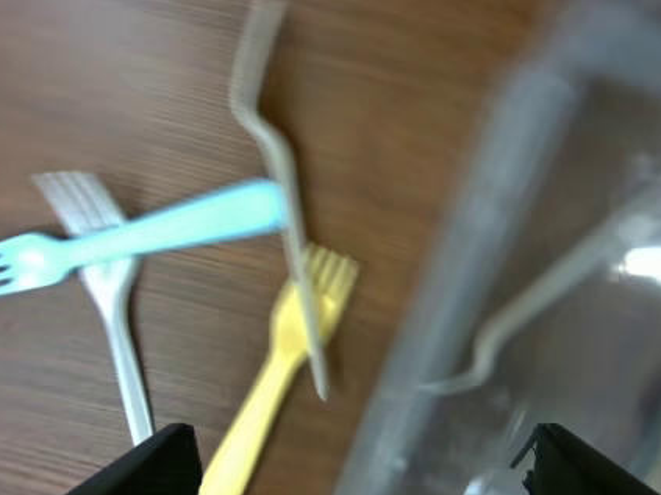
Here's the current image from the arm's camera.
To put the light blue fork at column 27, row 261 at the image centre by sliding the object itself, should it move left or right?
right

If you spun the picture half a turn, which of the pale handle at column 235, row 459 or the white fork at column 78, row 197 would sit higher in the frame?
the pale handle

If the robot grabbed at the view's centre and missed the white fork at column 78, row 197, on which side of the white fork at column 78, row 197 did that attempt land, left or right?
right

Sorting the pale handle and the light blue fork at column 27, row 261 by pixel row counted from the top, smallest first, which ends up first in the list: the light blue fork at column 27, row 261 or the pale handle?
the light blue fork

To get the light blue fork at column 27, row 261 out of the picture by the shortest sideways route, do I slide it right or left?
left

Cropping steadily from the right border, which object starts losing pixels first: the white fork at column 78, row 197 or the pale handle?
the pale handle

